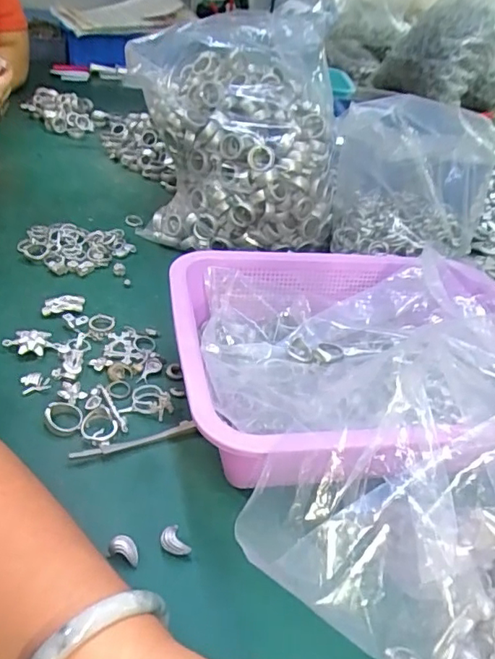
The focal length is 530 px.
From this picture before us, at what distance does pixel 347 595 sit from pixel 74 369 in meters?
0.276

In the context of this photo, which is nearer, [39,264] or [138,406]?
[138,406]

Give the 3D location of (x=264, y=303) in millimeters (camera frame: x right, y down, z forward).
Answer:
(14, -22, 461)

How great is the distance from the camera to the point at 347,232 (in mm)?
578

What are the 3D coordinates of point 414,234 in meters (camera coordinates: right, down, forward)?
(0.174, -0.099, 0.555)

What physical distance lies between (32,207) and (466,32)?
112.5 centimetres

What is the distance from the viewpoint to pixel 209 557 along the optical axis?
32.6cm

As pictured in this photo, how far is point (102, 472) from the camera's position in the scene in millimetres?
362

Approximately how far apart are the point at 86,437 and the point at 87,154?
546 millimetres

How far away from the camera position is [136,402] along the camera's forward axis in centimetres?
40.8

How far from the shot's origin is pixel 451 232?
0.567 meters

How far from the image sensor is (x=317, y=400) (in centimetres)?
38.8

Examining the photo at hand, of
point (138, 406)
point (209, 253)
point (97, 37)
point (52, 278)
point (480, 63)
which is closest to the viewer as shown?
point (138, 406)

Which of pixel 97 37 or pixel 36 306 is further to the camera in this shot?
pixel 97 37

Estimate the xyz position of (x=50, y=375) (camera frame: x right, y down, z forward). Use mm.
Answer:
(-156, 36, 420)

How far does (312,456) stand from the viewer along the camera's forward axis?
0.974ft

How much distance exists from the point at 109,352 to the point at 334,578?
0.286m

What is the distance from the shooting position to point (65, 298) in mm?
490

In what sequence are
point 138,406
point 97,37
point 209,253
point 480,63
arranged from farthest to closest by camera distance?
point 480,63
point 97,37
point 209,253
point 138,406

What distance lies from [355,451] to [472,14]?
4.360 ft

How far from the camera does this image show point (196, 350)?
36.2 cm

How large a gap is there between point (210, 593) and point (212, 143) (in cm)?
41.0

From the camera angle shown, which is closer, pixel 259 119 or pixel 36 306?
pixel 36 306
